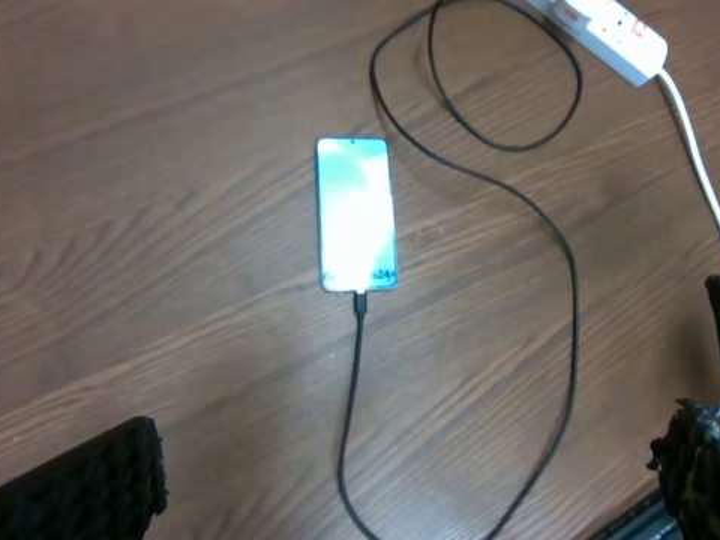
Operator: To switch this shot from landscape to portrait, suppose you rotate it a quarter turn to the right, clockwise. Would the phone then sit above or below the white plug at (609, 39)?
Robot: Above
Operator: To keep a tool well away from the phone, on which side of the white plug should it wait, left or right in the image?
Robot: Right
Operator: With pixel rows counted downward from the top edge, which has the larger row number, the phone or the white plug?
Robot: The phone
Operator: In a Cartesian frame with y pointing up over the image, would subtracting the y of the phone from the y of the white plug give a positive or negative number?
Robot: Positive
